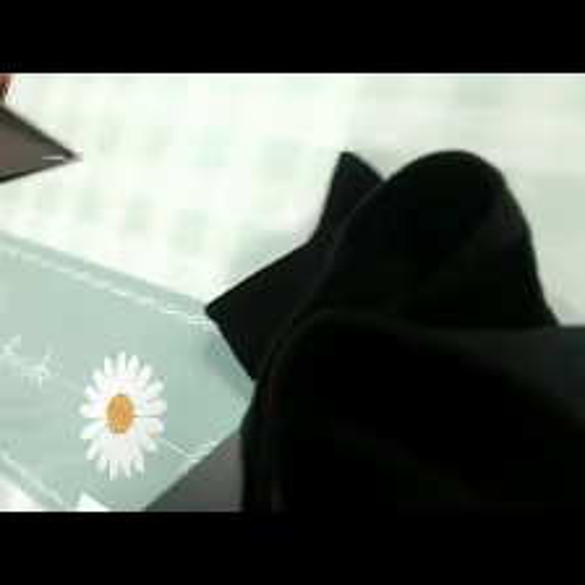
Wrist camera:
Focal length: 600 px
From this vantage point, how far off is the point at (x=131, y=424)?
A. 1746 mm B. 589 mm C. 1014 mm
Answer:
B
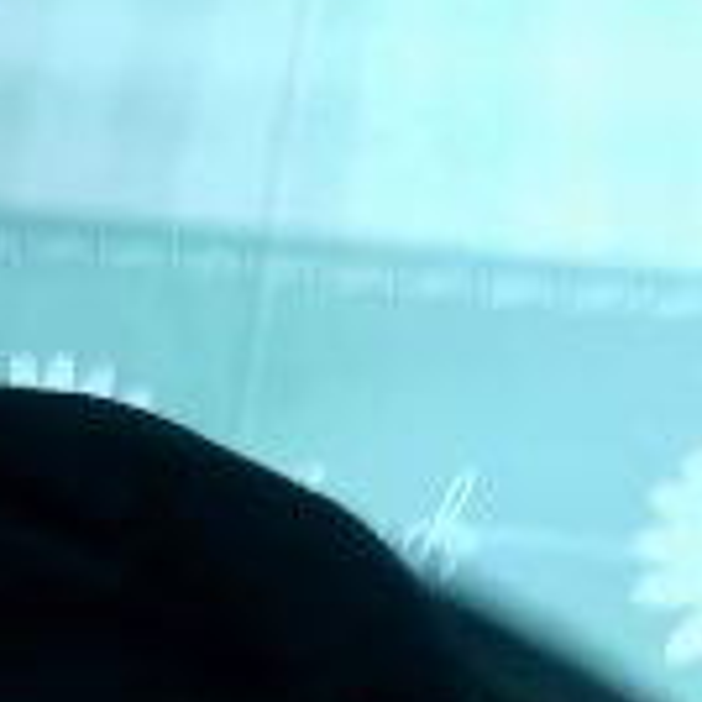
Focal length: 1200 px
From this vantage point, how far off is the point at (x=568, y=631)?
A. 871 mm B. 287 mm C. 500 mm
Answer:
C
